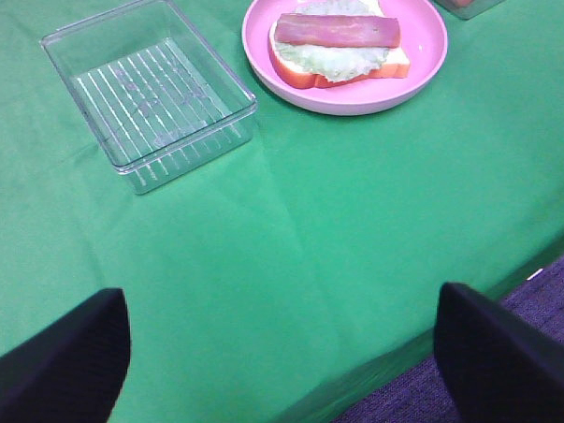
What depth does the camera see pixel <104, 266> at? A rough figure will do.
about 0.38m

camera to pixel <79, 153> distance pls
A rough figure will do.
about 0.43m

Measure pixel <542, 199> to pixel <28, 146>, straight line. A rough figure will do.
about 0.47m

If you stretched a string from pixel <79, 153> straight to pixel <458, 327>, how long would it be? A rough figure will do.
about 0.41m

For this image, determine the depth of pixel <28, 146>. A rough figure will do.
about 0.44m

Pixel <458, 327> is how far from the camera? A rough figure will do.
about 0.11m

